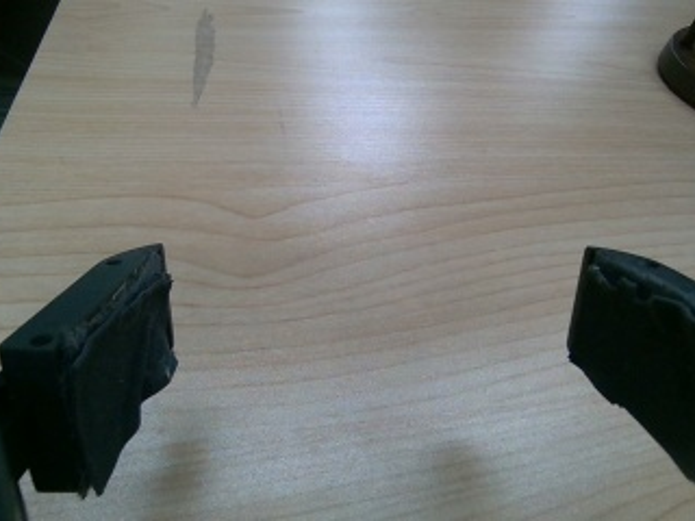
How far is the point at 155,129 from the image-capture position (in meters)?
0.183

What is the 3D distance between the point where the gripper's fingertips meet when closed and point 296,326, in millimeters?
30

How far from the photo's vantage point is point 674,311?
0.239 ft

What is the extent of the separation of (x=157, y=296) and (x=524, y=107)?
20.1 centimetres

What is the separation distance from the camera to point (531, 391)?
0.130 m

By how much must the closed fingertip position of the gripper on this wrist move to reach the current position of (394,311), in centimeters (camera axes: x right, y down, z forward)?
(1.0, 0.8, 2.8)

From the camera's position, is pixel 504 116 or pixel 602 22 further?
pixel 602 22

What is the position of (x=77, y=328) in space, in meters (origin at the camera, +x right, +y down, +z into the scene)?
(-0.037, 0.009, 0.062)

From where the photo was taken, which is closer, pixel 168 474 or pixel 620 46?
pixel 168 474

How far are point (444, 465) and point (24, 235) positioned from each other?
139 mm

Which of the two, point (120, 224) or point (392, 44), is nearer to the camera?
point (120, 224)

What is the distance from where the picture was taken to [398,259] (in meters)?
0.155

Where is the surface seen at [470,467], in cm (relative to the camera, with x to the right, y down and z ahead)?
(3.0, 5.0, 11.5)

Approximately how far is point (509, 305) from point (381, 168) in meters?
0.072

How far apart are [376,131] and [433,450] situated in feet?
0.430

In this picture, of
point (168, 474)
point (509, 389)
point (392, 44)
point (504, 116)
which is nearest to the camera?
point (168, 474)

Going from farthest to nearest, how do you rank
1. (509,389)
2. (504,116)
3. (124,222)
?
(504,116) > (124,222) > (509,389)

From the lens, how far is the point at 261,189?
0.168 metres

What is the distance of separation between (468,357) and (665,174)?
138 millimetres

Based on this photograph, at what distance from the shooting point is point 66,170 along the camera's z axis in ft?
0.533

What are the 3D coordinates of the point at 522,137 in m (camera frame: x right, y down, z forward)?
(0.076, -0.054, 0.210)

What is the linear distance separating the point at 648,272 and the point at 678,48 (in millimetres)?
248

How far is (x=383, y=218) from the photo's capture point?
166 mm

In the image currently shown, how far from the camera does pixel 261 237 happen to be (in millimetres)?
154

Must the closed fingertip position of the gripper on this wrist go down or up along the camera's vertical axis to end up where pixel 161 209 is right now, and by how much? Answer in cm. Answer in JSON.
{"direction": "up", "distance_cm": 2.5}

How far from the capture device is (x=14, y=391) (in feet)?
0.191

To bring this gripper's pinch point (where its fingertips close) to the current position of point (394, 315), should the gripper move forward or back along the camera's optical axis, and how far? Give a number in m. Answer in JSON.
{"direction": "forward", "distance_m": 0.027}
